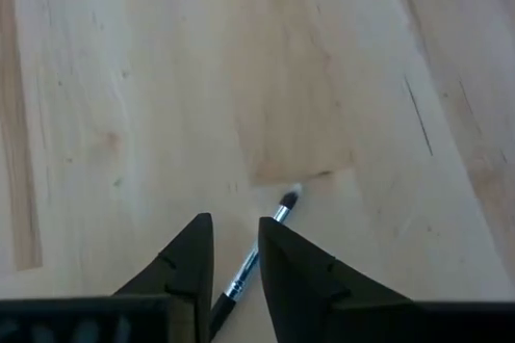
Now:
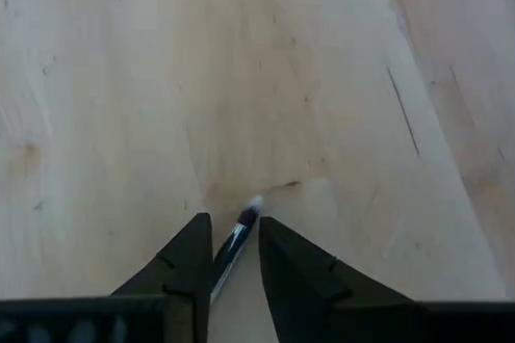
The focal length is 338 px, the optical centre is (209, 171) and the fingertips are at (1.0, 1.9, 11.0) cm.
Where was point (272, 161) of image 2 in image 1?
[309, 154]
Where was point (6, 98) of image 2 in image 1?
[93, 94]
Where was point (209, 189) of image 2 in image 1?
[255, 176]
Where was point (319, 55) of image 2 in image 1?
[348, 68]
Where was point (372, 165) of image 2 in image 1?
[392, 161]
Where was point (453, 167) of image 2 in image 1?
[461, 167]
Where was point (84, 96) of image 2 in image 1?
[156, 94]
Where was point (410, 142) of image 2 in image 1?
[425, 145]
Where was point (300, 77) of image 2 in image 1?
[331, 85]
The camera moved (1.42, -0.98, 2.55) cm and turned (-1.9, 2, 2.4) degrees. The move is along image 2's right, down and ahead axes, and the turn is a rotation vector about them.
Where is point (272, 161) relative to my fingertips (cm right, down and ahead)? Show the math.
Match in image 1: (309, 154)
Lens distortion: small
With the camera's turn undone = (309, 154) rotated by (1.9, -2, -2.4) degrees = (295, 139)
Shift in x = 295 - 272 = 23 px
Pixels from centre = 295 - 209 = 86 px
Depth = (focal length * move right - pixels from centre * move ahead) / shift = (338 * 1.42 - 86 * 2.55) / 23 = (479.96 - 219.3) / 23 = 260.66 / 23 = 11.3 cm
Right of the camera = (x - centre x) * depth / focal length = (272 - 209) * 11.3 / 338 = 2.1 cm
Down from the camera = (y - centre y) * depth / focal length = (161 - 171) * 11.3 / 338 = -0.3 cm
Offset = (right, down, depth) - fingertips = (2.1, -0.3, 11.3) - (1.0, 1.9, 11.0) = (1.1, -2.2, 0.3) cm
Between the fingers? no
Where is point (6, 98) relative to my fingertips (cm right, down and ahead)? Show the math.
Match in image 1: (93, 94)
Lens distortion: small
With the camera's turn undone = (93, 94) rotated by (1.9, -2, -2.4) degrees = (75, 86)
Shift in x = 75 - 6 = 69 px
Pixels from centre = 75 - 209 = -134 px
Depth = (focal length * move right - pixels from centre * move ahead) / shift = (338 * 1.42 - (-134) * 2.55) / 69 = (479.96 - (-341.7)) / 69 = 821.66 / 69 = 11.9 cm
Right of the camera = (x - centre x) * depth / focal length = (6 - 209) * 11.9 / 338 = -7.1 cm
Down from the camera = (y - centre y) * depth / focal length = (98 - 171) * 11.9 / 338 = -2.6 cm
Offset = (right, down, depth) - fingertips = (-7.1, -2.6, 11.9) - (1.0, 1.9, 11.0) = (-8.1, -4.5, 0.9) cm
Between the fingers? no
